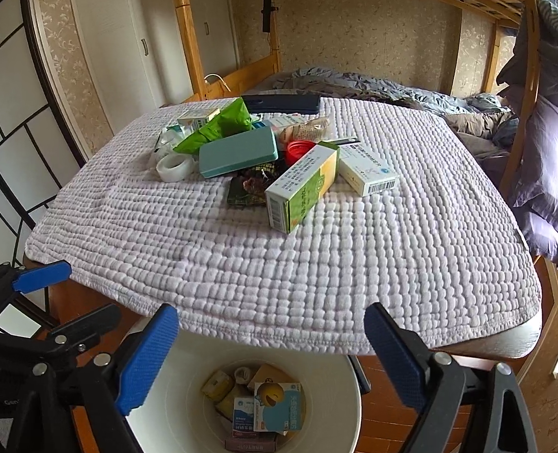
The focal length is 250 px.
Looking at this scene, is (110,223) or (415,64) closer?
(110,223)

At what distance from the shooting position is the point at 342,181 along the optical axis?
267 millimetres

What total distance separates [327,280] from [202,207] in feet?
0.492

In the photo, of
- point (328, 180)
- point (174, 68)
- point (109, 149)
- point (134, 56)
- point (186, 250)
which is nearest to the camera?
point (186, 250)

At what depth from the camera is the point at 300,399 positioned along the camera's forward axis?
1.121 ft

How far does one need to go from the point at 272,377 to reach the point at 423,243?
351 mm

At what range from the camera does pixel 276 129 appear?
30.0cm

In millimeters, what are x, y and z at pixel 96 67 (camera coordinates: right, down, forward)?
(-1005, -918, 896)

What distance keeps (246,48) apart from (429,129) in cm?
254.8

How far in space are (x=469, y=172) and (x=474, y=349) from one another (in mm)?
253

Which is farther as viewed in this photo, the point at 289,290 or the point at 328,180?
the point at 328,180

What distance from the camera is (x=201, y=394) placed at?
1.184 feet

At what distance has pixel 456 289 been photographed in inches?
6.66

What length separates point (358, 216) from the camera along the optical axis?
231 mm

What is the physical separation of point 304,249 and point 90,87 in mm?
1506

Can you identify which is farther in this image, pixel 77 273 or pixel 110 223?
pixel 110 223

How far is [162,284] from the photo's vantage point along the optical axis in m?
0.192

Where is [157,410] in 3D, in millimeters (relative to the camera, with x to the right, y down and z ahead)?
(-167, 250, 243)

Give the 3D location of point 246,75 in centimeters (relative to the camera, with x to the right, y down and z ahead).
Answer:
(-23.6, -114.7, 163.9)

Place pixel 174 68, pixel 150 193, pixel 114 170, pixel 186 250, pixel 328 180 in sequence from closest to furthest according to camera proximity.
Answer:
pixel 186 250
pixel 328 180
pixel 150 193
pixel 114 170
pixel 174 68

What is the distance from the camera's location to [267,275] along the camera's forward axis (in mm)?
195

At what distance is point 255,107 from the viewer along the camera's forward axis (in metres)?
0.407

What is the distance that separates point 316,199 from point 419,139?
0.235 m
